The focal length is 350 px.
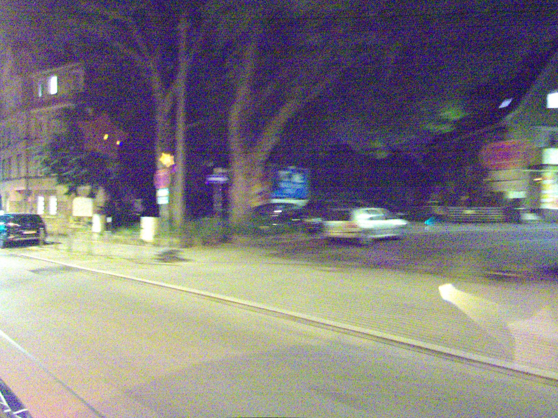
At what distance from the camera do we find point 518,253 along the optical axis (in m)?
10.3

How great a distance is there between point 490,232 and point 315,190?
12.5 m

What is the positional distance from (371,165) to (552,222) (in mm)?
15168

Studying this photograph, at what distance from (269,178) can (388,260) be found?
480 inches

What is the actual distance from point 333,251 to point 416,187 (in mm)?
32899

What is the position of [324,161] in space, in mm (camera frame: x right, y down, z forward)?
(3497, -3528, 26909)

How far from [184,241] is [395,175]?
85.7 ft

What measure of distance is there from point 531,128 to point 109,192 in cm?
2930

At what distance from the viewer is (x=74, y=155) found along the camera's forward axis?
2031 cm

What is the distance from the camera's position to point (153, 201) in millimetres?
24113

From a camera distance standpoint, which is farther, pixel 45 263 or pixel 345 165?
pixel 345 165

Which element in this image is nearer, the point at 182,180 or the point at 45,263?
the point at 45,263

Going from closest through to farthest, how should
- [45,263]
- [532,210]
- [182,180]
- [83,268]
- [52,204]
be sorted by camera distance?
[83,268] → [45,263] → [182,180] → [532,210] → [52,204]

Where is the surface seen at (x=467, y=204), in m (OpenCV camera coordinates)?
(15.46, -0.33, 29.16)

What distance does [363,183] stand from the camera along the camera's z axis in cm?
3292

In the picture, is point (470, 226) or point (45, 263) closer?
point (45, 263)

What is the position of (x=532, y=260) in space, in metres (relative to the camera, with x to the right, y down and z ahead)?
(6.58, 1.29, 9.27)

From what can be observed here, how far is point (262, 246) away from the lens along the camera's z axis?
13.4 metres

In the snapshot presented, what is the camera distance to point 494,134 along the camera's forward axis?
2611 cm

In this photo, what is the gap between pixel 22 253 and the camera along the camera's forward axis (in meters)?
14.3

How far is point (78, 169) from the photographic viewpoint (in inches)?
675

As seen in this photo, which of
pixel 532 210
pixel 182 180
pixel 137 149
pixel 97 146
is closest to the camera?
pixel 182 180

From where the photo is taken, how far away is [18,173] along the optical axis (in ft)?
97.3
